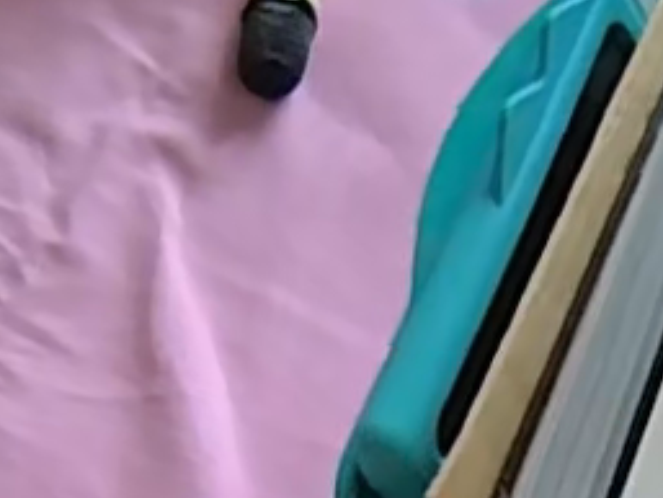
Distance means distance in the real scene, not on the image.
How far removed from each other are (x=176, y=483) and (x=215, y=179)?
6.10 inches

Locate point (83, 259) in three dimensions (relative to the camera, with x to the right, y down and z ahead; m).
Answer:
(-0.111, 0.005, 0.673)

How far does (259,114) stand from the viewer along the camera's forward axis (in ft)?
2.334

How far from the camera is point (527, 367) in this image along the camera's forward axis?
379 millimetres

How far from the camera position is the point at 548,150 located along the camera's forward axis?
1.350 feet

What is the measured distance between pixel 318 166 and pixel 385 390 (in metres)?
0.312

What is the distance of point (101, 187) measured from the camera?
0.695 m

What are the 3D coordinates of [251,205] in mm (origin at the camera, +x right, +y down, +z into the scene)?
(-36, -20, 681)

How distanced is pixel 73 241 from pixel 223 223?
69mm

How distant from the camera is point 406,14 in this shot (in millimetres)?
741

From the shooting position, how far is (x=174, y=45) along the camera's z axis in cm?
74.7

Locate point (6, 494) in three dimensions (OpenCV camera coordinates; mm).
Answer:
(-131, 99, 609)

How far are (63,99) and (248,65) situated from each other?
0.095 metres

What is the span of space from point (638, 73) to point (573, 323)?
0.077 m

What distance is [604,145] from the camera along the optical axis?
15.96 inches

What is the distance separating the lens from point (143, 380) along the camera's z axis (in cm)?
63.3

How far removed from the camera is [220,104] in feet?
2.361

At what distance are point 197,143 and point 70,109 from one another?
7.0cm
